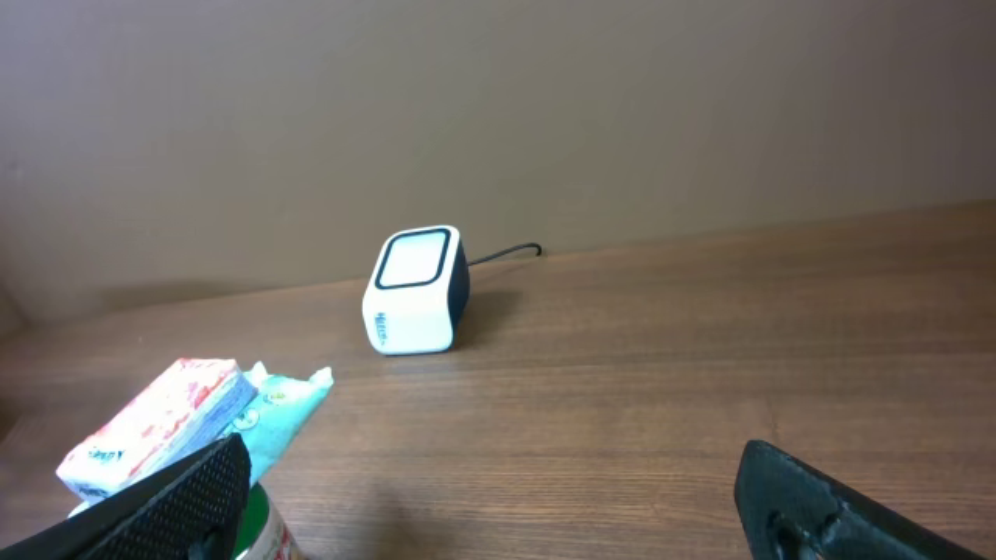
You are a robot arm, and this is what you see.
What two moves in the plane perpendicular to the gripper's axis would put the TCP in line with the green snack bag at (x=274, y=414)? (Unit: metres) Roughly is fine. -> 0.11 metres to the left, 0.10 metres down
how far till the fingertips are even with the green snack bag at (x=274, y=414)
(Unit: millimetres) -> 135 millimetres
